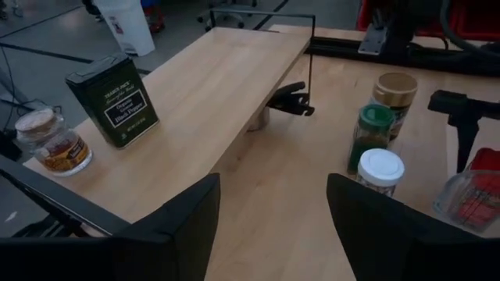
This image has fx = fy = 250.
To bring the dark green tin seen at [116, 98] to the middle of the view, should the image content be dragged right or left?
right
Which way, right or left, is the correct direction to pan the camera to centre the dark green tin seen at [116, 98]?
left
